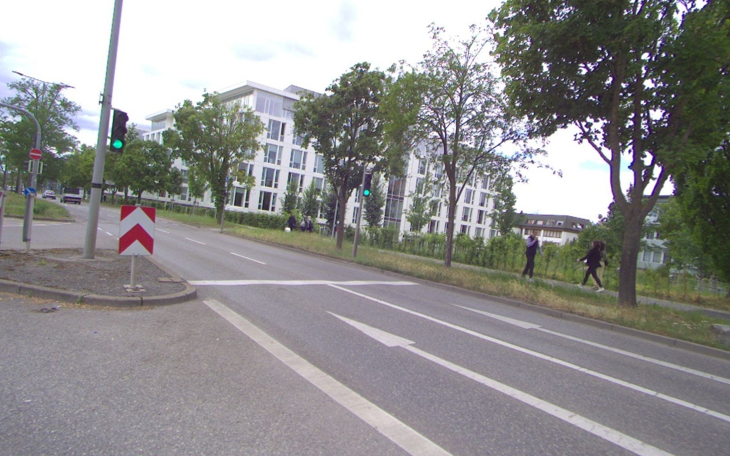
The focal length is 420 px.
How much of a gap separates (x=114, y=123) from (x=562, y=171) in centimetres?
1303

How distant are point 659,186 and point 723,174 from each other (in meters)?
4.95

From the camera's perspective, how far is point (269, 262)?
47.6 ft

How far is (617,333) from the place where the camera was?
7.74 meters

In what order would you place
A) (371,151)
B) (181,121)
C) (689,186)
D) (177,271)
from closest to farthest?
(177,271) → (689,186) → (371,151) → (181,121)

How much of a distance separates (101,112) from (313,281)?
5764 millimetres

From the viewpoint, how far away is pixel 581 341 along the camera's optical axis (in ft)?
22.2

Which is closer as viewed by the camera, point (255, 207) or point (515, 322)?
point (515, 322)

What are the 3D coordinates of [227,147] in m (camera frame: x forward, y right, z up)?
(37.08, -11.96, 6.77)

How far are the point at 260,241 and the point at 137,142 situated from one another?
53.8 m

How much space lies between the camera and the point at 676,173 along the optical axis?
920cm

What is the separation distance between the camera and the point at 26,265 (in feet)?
25.6

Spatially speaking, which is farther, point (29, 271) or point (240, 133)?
point (240, 133)

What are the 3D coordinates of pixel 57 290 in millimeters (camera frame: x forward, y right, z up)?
(6202, -4491, -881)

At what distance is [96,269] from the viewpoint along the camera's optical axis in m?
8.25

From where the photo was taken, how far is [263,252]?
17471 mm

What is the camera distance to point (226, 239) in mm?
23092

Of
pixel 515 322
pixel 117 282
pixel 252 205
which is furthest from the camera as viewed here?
pixel 252 205

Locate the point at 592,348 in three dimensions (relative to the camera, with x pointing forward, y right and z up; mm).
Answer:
(6410, 3539, -1799)

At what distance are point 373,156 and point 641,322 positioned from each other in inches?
571

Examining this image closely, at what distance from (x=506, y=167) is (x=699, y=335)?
26.8 feet

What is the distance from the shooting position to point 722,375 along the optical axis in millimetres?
5684

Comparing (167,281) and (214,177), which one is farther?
(214,177)
